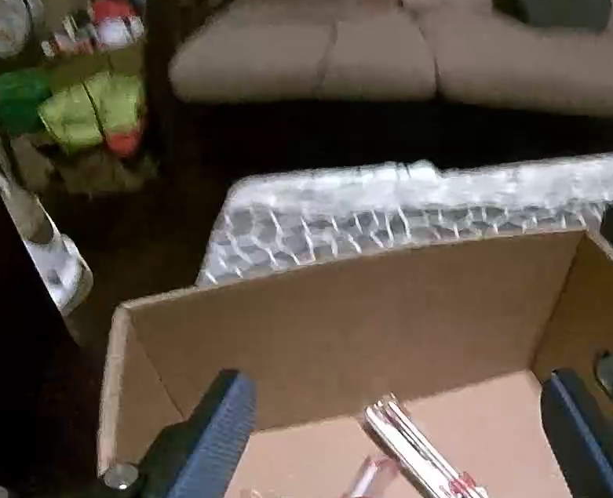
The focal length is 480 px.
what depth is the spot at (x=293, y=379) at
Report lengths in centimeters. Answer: I'd say 30.8 cm.
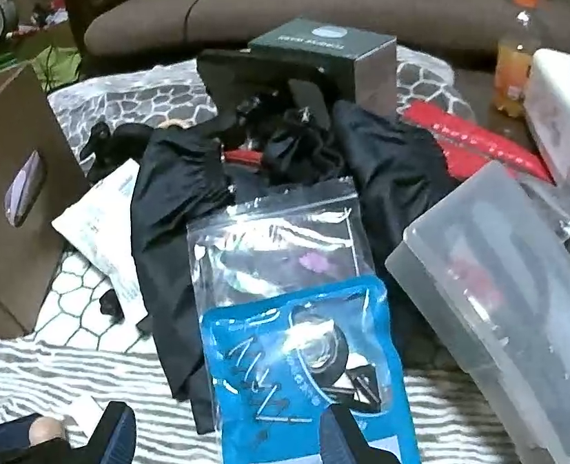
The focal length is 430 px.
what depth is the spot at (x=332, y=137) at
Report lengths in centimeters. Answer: I'd say 27.1 cm.
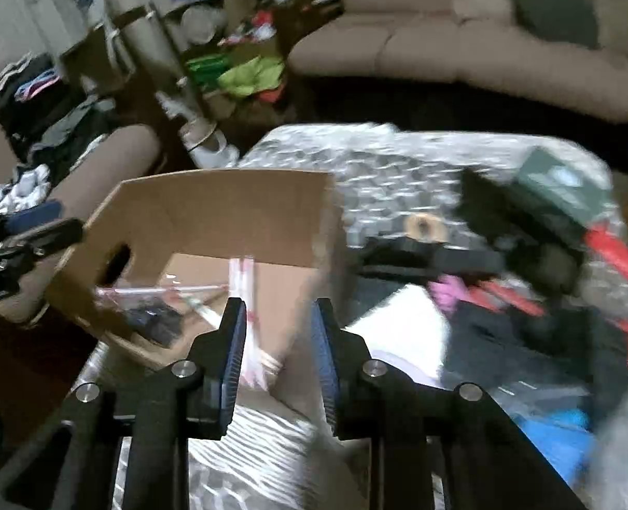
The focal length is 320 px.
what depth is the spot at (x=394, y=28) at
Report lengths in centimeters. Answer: I'd say 89.5 cm.
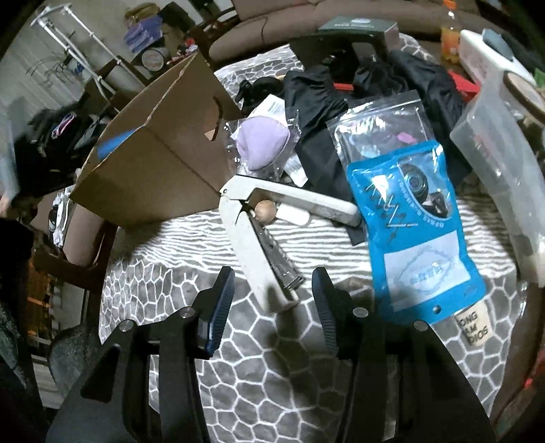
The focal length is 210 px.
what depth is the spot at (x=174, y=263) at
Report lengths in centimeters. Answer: I'd say 27.0 cm.
